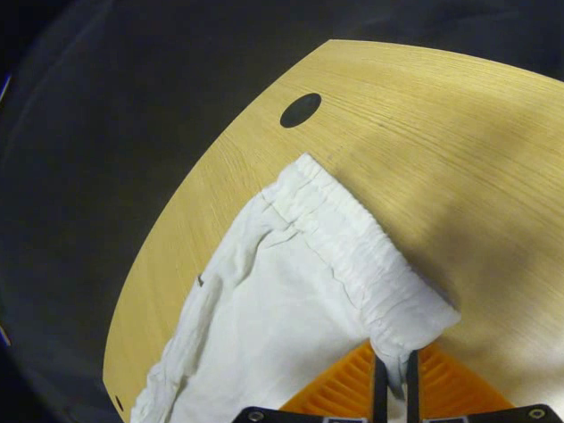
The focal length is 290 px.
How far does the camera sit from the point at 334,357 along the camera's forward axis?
0.468ft

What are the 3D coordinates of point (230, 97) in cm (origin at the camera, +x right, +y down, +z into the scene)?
(-9.2, -19.0, 40.6)

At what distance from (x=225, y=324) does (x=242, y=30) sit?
40.4 centimetres

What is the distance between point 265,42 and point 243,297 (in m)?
0.39

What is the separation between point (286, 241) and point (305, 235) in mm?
18

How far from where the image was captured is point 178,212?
40.4cm

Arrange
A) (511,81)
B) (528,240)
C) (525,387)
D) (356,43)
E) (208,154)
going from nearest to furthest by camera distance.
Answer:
(525,387)
(528,240)
(511,81)
(356,43)
(208,154)

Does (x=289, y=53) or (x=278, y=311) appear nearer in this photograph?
(x=278, y=311)

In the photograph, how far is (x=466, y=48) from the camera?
364 millimetres

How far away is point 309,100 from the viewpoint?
31.3cm

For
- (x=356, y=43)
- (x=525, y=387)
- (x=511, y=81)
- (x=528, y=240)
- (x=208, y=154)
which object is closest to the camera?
(x=525, y=387)

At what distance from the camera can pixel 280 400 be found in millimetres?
152

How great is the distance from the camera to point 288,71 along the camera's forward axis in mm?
414

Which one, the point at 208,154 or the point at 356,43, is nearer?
the point at 356,43

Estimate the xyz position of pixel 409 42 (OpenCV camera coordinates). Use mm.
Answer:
(188, -347, 392)

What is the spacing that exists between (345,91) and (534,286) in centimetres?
26.9

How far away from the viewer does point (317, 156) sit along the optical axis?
0.802ft

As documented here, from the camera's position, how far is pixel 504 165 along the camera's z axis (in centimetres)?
12.8

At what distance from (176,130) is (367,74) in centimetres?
27.7

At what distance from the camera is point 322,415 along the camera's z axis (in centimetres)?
7.4

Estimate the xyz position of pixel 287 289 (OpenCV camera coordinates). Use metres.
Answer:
(0.002, 0.058, 0.187)

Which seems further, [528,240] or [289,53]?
[289,53]

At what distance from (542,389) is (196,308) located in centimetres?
25.2
